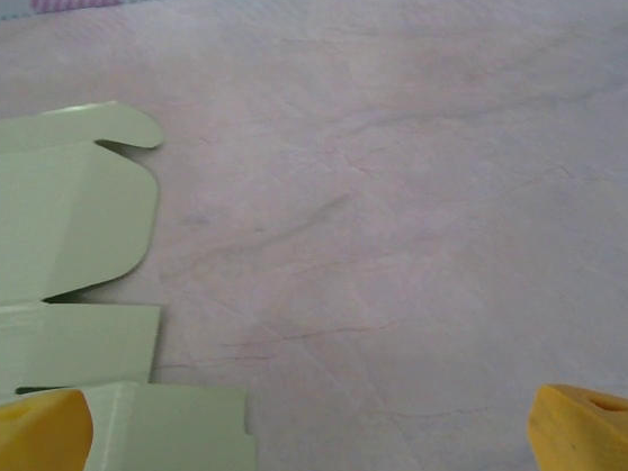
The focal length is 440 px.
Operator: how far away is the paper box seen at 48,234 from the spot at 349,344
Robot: 16.5 centimetres
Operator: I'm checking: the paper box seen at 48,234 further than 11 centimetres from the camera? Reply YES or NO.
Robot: YES
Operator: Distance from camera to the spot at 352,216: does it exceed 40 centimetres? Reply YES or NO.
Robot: NO
